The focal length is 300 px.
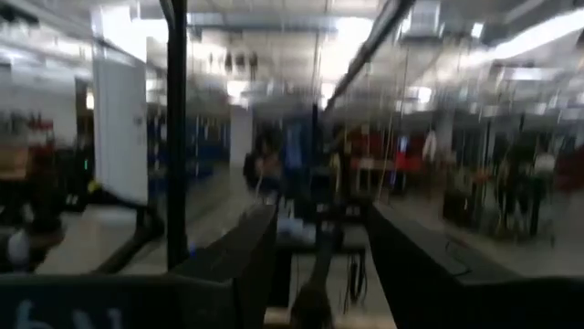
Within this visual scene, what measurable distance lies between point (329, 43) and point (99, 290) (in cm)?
452.4

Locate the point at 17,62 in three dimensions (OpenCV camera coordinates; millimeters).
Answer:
(-3287, -1211, 3469)

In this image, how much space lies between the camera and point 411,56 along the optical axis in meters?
4.372

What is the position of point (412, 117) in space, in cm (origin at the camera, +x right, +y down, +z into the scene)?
(181.6, -74.7, 461.1)

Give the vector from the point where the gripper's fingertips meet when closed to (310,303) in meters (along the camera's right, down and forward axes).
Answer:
(0.026, 0.332, 0.641)

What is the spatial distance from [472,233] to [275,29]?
4.202 metres

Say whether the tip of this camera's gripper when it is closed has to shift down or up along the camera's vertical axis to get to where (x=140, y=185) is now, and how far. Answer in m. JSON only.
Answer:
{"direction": "down", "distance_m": 0.254}

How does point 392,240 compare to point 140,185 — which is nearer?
point 392,240

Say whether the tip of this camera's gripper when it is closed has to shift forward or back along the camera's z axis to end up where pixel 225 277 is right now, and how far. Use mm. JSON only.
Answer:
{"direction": "back", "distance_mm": 51}

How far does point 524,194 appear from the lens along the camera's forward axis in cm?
427.4

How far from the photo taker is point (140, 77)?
3884 mm

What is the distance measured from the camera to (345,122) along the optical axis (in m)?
4.637

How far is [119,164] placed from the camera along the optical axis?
3.710 metres

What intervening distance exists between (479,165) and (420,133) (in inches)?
39.41

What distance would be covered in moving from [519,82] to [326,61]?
110.02 inches

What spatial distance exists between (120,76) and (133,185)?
138.4 cm

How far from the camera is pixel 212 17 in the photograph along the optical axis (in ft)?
12.099

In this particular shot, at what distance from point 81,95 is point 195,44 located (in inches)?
64.88

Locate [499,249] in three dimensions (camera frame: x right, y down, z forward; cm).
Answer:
(274.5, 114.0, 396.8)

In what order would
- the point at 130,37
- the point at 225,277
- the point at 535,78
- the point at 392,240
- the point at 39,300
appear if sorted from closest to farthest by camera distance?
the point at 39,300 → the point at 225,277 → the point at 392,240 → the point at 130,37 → the point at 535,78

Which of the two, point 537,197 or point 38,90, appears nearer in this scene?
point 38,90

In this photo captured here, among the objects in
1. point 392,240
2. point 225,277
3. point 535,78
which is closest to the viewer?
point 225,277

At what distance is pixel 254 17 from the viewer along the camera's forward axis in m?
3.703

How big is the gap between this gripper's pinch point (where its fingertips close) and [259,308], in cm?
4.0

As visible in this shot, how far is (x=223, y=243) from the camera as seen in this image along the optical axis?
74 millimetres

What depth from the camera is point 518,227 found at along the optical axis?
4313mm

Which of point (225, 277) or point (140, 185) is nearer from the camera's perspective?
point (225, 277)
